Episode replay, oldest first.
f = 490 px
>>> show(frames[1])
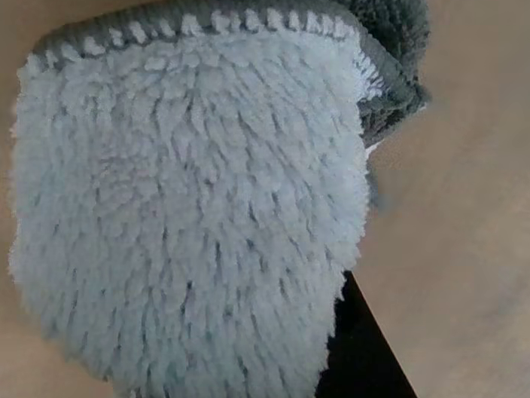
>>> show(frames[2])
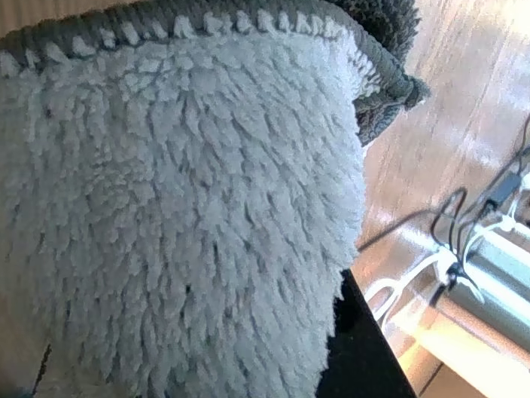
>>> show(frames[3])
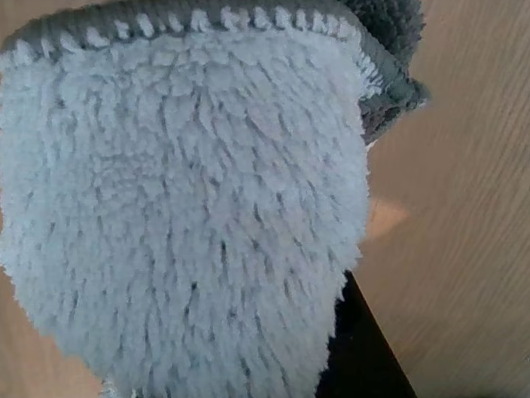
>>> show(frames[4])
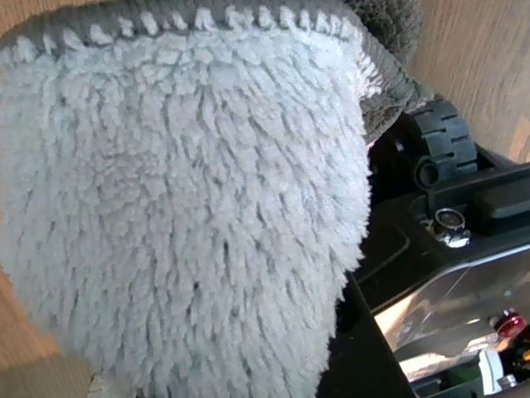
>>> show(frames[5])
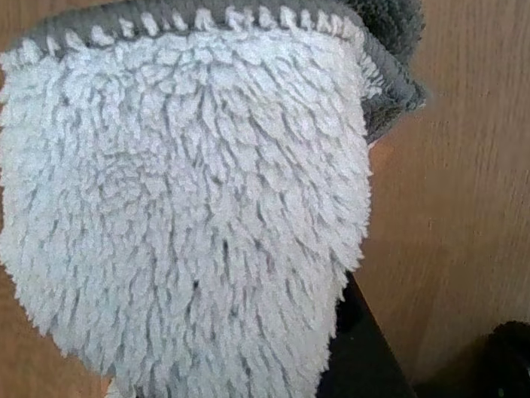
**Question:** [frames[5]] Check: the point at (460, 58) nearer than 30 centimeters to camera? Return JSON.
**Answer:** {"result": false}

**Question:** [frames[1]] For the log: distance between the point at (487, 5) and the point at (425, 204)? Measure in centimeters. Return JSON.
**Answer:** {"result_cm": 8.0}

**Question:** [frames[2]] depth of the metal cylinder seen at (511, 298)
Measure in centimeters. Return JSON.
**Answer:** {"result_cm": 137.1}

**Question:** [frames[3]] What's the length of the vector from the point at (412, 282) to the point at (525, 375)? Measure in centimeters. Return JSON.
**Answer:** {"result_cm": 15.7}

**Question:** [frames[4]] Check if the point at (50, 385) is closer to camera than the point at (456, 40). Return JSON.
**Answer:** {"result": false}

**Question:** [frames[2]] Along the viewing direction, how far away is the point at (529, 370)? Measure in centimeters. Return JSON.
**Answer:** {"result_cm": 143.1}

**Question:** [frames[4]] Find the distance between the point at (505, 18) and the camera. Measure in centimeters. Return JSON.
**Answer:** {"result_cm": 54.5}

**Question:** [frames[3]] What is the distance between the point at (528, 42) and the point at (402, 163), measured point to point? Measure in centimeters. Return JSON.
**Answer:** {"result_cm": 8.6}

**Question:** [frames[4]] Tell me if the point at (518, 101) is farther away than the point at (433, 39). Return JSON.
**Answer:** {"result": true}

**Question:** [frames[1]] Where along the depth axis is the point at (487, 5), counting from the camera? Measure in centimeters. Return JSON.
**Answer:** {"result_cm": 18.2}

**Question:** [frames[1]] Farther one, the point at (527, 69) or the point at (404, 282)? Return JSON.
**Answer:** {"result": "point at (404, 282)"}

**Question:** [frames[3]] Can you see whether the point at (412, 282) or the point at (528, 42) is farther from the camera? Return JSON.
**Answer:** {"result": "point at (412, 282)"}

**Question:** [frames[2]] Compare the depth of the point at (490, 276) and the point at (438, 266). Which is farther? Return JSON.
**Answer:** {"result": "point at (490, 276)"}

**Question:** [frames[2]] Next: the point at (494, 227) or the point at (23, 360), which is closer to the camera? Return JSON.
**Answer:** {"result": "point at (23, 360)"}

